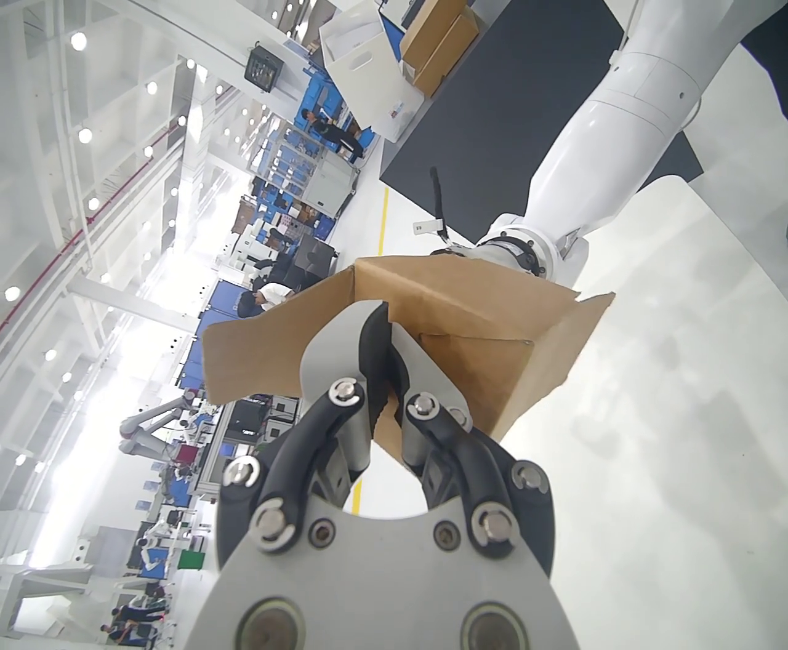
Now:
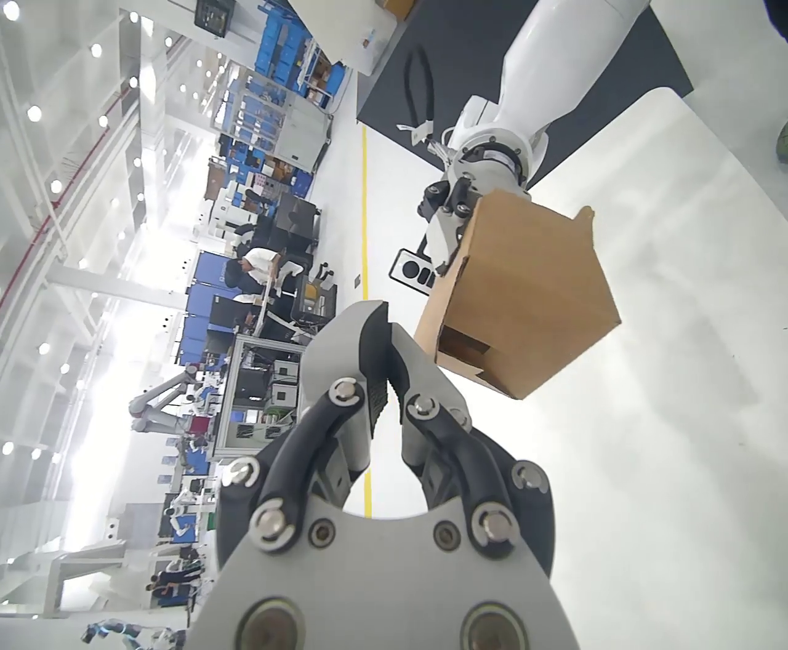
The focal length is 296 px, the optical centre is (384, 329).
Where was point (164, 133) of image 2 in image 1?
[203, 169]
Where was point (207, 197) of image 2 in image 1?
[233, 230]
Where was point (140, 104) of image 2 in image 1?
[185, 141]
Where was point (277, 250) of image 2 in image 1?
[292, 286]
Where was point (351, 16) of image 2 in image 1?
[383, 89]
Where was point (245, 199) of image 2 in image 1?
[269, 236]
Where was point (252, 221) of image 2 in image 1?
[272, 258]
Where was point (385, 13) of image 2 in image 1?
[414, 90]
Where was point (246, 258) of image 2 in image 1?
[261, 292]
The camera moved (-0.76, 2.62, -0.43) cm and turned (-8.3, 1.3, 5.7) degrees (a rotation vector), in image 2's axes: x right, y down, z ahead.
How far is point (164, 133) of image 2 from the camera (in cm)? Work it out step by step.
Same point in image 1: (203, 169)
Lens distortion: too large to triangulate
Depth by eye ≈ 633.4 cm
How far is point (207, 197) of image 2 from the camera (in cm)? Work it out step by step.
Same point in image 1: (233, 230)
Lens distortion: small
Corrected for the turn = (233, 230) rotated by (8.3, -1.3, -5.7) degrees = (203, 195)
Disparity in x = 203 − 207 = -4 px, too small to triangulate
Depth by eye ≈ 644.0 cm
